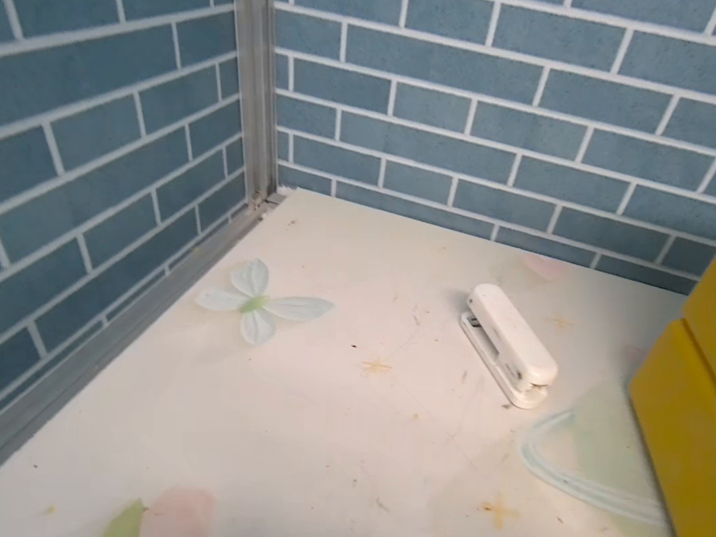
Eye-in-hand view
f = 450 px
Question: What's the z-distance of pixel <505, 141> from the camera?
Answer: 52.3 cm

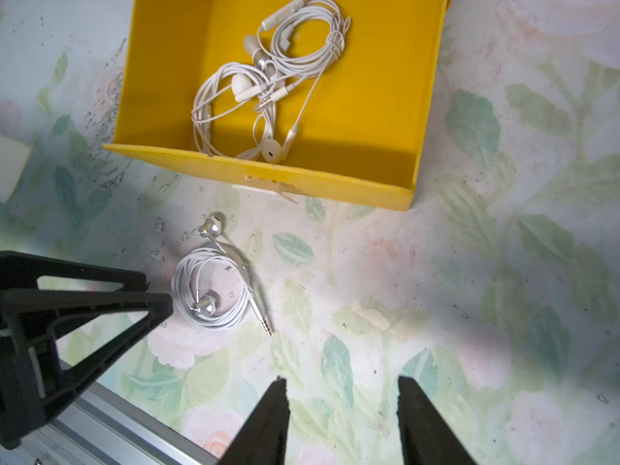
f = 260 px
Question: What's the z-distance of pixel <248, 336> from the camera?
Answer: 20.7 cm

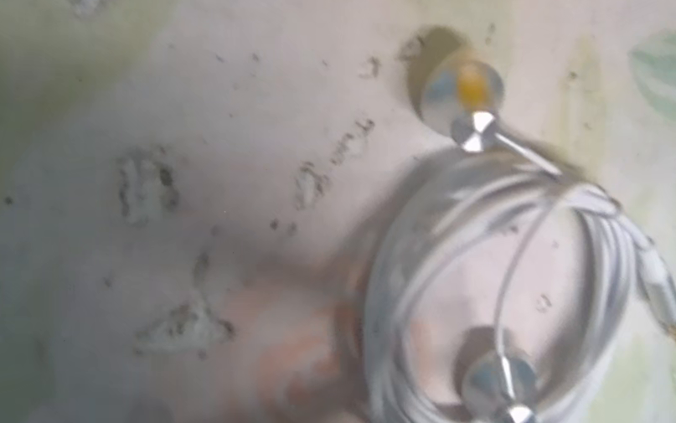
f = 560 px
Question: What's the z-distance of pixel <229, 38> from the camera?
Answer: 9.0 cm

